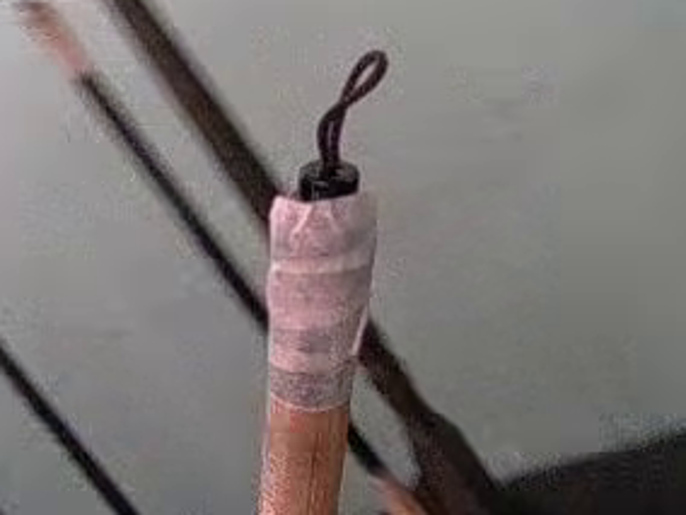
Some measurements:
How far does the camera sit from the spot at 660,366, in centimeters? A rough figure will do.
Approx. 46 cm
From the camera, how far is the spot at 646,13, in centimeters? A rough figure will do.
Approx. 39 cm
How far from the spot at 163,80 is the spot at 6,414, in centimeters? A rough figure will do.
Approx. 49 cm
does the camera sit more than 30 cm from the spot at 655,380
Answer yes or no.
Yes
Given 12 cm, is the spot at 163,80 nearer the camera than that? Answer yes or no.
No
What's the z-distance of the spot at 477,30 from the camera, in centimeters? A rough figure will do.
Approx. 42 cm
